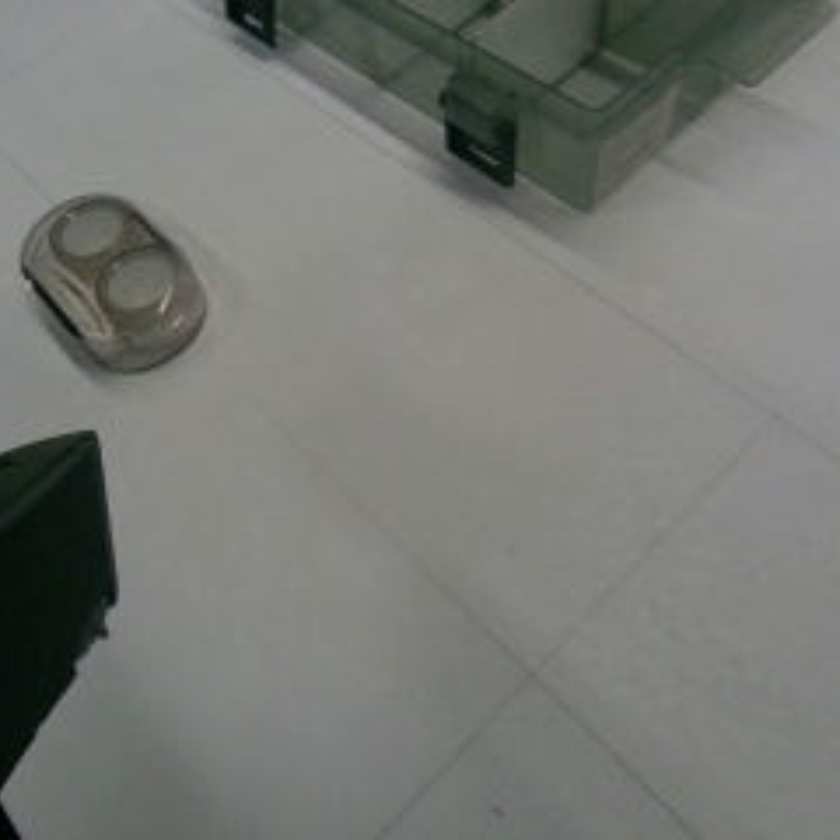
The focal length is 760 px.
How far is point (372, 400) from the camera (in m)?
0.214
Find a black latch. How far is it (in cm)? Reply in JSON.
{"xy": [481, 110], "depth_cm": 22.2}
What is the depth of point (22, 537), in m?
0.072
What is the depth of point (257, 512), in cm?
20.2
